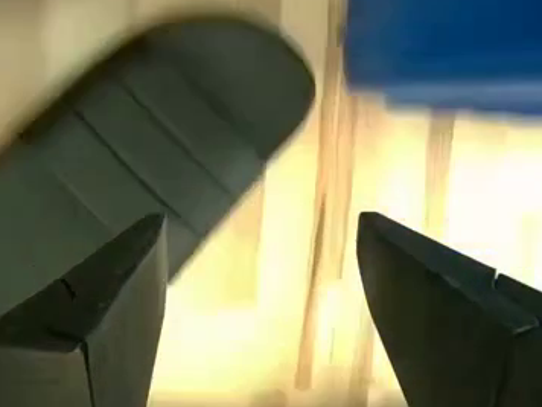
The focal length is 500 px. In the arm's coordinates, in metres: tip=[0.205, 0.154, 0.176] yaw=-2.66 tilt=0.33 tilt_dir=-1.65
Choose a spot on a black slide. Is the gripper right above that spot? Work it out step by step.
Black slide: at (157, 141)
Spot straight below the gripper: (199, 162)
Gap right in the picture ≈ -0.019 m
Gap up in the picture ≈ 0.010 m
Picture right, in the arm's axes = (cos(yaw), sin(yaw)) = (cos(-2.66), sin(-2.66)) = (-0.886, -0.463)
Picture up, in the arm's axes = (-sin(yaw), cos(yaw)) = (0.463, -0.886)
Move = gap right × picture right + gap up × picture up = -0.019 × (-0.886, -0.463) + 0.010 × (0.463, -0.886) = (0.021, 0.000) m
New position = tip + move = (0.205, 0.154) + (0.021, 0.000) = (0.226, 0.154) m
Distance to move = √(0.021² + 0.000²) = 0.021 m
Lined up (within 0.02 m)? 0.021 ≥ 0.02, so no
